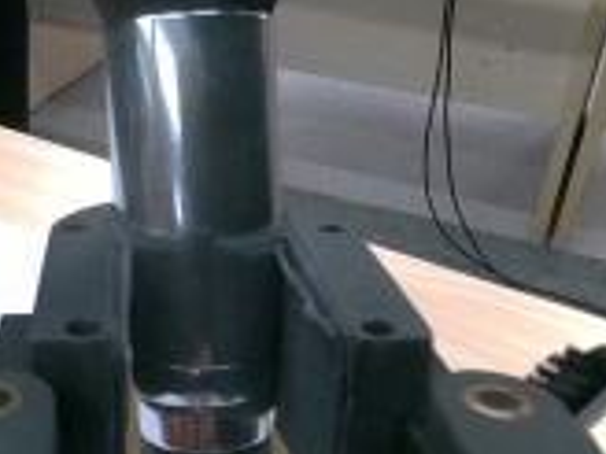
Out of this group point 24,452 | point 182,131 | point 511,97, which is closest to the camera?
point 24,452

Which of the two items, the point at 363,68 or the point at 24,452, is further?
the point at 363,68

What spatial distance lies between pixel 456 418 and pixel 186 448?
0.109 ft

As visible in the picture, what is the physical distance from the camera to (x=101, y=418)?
2.88 inches

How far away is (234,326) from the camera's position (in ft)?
0.296

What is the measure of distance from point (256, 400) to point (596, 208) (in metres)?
1.523

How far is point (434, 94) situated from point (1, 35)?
2.425 ft

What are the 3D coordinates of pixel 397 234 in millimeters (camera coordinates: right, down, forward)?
(164, 13, 1567)

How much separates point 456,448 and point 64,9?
5.655ft

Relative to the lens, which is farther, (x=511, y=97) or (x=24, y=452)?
(x=511, y=97)

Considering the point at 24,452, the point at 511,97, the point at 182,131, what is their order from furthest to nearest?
the point at 511,97
the point at 182,131
the point at 24,452

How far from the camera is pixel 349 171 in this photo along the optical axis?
1604 millimetres

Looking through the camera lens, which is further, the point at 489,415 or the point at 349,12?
the point at 349,12

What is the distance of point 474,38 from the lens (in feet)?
4.518

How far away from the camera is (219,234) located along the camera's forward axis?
9.0cm

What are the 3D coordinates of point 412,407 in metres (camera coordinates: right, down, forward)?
(0.010, 0.017, 0.078)

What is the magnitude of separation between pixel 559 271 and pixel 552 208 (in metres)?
0.111

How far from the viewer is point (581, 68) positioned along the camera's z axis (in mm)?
1354

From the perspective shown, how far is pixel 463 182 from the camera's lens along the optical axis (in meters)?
1.554

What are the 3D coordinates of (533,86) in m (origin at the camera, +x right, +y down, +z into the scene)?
(0.356, -0.225, 1.394)

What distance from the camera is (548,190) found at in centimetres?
149.3

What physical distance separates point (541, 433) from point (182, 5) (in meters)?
0.055

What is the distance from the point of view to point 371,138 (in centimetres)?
154.4
